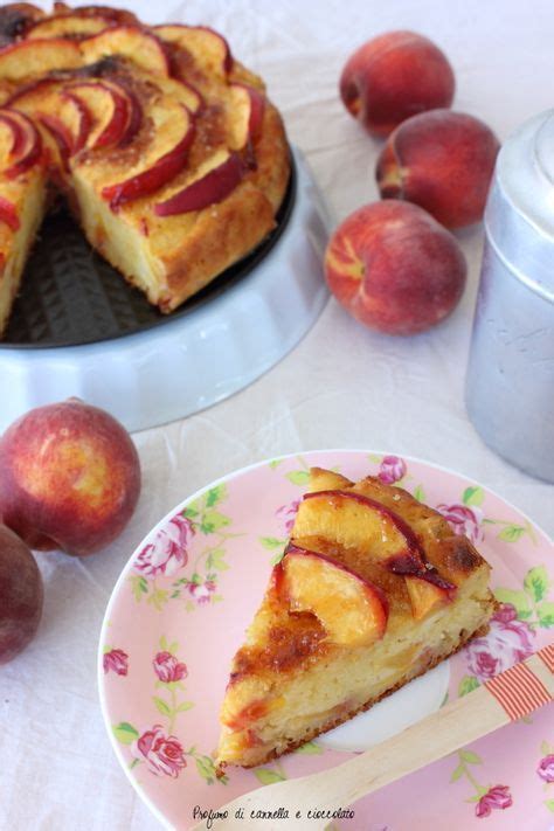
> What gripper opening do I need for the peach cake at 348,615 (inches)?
2.4 in.
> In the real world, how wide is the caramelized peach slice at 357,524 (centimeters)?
1.8 cm.
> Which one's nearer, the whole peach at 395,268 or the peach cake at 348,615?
The peach cake.
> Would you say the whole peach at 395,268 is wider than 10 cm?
No.
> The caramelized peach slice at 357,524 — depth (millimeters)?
500 mm.
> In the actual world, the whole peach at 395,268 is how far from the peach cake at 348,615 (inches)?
7.7 in.
